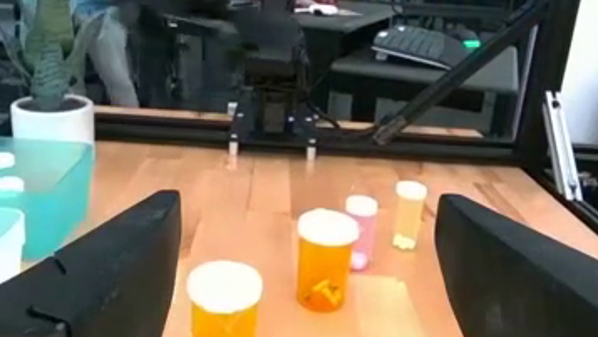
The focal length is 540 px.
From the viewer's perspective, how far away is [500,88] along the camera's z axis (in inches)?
42.64

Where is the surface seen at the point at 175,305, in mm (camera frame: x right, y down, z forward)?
(-100, 109, 437)

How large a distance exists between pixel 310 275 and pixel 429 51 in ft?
3.05

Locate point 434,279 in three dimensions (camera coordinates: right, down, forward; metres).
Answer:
(0.124, 0.101, 0.520)

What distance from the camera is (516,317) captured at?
0.08 m

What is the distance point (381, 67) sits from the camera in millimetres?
1192

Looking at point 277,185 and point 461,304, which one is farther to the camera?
point 277,185

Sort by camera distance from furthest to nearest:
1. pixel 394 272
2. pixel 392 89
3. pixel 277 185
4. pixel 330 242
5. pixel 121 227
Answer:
pixel 392 89
pixel 277 185
pixel 394 272
pixel 330 242
pixel 121 227

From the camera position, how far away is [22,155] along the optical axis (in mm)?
534

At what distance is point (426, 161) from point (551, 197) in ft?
0.58

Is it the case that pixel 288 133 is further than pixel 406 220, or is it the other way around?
pixel 288 133

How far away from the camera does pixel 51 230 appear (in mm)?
471

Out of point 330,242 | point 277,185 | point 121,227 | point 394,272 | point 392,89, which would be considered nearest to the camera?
point 121,227

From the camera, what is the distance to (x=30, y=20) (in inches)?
24.05

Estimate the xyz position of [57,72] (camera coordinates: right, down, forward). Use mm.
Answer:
(-297, -117, 639)

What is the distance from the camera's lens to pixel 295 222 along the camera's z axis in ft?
1.97

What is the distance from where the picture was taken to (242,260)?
1.681 ft

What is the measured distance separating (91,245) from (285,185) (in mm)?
621

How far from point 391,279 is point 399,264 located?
0.098 feet

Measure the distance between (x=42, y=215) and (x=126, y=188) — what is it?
18.2 centimetres

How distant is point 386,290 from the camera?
1.614ft

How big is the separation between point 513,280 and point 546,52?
79.8cm

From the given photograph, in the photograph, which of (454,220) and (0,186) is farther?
(0,186)
